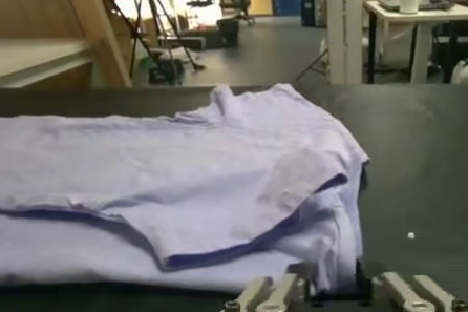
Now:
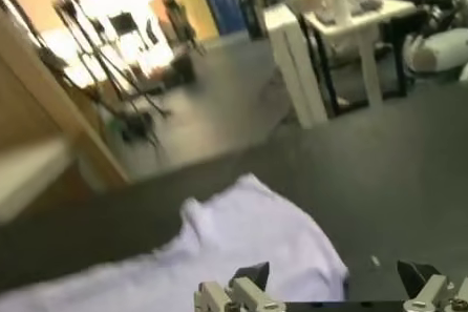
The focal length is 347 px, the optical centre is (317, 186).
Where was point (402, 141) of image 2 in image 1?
[452, 121]
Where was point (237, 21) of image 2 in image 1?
[296, 1]
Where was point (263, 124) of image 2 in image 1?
hidden
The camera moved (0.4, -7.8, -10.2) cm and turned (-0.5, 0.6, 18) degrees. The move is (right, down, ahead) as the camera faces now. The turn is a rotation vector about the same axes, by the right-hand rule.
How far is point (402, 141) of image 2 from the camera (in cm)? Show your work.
Same point in image 1: (452, 121)
Lens distortion: small
Corrected for the turn = (452, 121) rotated by (0.5, -0.6, -18) degrees = (421, 80)
Disparity in y = 80 − 141 = -61 px
Pixels from centre = 80 − 186 = -106 px
Depth = (focal length × move down − pixels from centre × move ahead) / disparity = (347 × (-7.8) − (-106) × (-10.2)) / (-61) = (-2706.6 − 1081.2) / (-61) = -3787.8 / (-61) = 62.1 cm
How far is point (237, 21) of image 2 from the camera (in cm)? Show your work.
Same point in image 1: (296, 1)
Lens distortion: small
Corrected for the turn = (296, 1) rotated by (0.5, -0.6, -18) degrees = (235, 13)
Disparity in y = 13 − 21 = -8 px, too small to triangulate
Estimated depth ≈ 570.0 cm
